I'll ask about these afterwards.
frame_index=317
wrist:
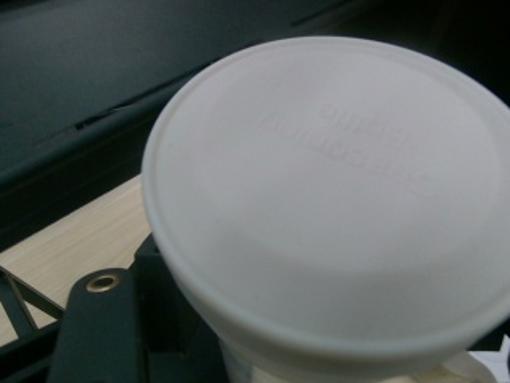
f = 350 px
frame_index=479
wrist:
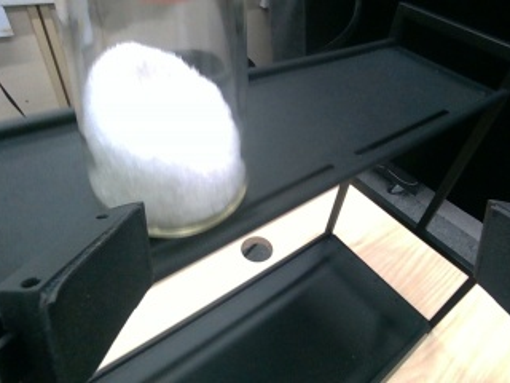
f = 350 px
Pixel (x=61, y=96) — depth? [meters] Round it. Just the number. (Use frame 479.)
1.70
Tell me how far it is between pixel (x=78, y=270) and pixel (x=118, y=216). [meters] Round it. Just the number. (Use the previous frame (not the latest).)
0.08
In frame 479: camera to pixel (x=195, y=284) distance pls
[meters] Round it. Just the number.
0.47
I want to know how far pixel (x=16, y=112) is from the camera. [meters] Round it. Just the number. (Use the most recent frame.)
1.62
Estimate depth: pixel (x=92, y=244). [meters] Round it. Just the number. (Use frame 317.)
0.46
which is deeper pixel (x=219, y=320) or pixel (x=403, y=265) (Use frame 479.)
pixel (x=403, y=265)
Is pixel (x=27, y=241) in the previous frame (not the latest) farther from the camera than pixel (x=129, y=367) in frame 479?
Yes.
